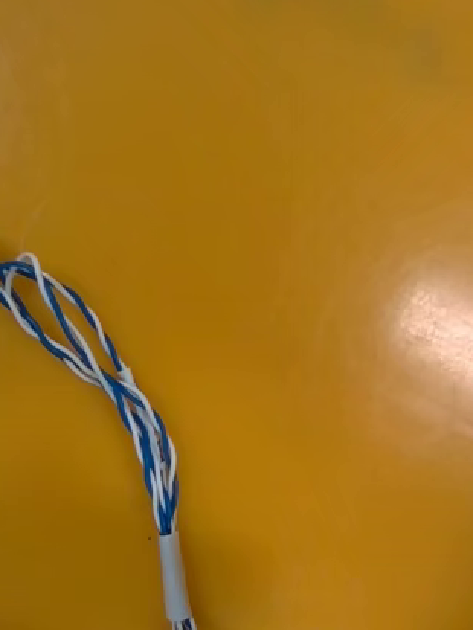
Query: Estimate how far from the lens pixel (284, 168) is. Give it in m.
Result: about 0.132 m
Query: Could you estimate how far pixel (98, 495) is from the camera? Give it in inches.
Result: about 5.1 in
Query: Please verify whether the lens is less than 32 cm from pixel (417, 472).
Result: yep
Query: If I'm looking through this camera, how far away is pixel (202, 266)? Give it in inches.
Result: about 5.1 in
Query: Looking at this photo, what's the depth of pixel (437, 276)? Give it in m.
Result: about 0.136 m
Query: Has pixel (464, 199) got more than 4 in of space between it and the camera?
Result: yep
